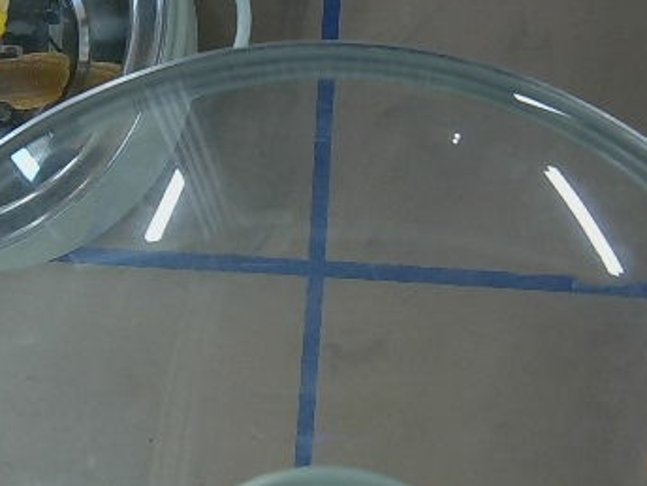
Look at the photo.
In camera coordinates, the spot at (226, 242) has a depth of 19.0 inches.
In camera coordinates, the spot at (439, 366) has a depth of 20.0 inches.
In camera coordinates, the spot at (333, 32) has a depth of 20.3 inches.
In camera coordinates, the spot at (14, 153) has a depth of 8.3 inches.
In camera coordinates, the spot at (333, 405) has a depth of 19.8 inches.
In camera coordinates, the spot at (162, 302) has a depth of 18.8 inches.
